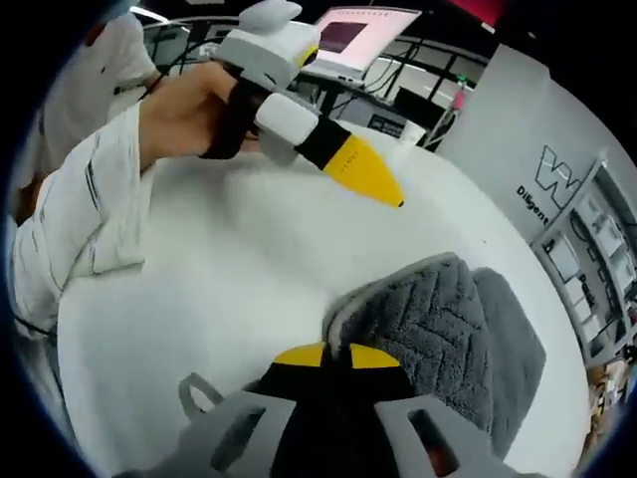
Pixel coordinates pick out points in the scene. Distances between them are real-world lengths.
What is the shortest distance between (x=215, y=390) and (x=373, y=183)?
14.1cm

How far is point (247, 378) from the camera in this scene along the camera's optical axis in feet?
0.296

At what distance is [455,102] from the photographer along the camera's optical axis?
5.556 ft

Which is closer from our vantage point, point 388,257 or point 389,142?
point 388,257

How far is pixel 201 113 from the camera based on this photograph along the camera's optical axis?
0.359ft

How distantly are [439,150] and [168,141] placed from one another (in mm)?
2935

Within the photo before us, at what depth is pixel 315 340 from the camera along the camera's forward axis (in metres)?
0.121

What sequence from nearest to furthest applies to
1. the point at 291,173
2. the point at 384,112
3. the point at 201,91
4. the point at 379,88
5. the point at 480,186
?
the point at 201,91, the point at 291,173, the point at 384,112, the point at 480,186, the point at 379,88

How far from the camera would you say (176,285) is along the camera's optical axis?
0.350 feet

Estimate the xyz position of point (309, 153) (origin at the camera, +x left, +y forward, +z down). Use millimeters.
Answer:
(12, 106, -51)

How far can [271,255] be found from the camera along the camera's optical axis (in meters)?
0.151

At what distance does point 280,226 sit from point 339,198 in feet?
0.299

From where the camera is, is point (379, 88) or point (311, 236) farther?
point (379, 88)

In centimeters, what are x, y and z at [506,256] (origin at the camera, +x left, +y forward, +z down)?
(-40.8, 36.7, 1.9)

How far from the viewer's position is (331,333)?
0.407 feet

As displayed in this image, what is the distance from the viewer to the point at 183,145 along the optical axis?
0.388 ft

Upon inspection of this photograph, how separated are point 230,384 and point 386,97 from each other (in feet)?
15.504

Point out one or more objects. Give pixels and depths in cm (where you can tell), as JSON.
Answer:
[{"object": "lit screen", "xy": [353, 25]}, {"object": "towel", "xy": [438, 334]}, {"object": "bench", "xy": [229, 259], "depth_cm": 13.5}]
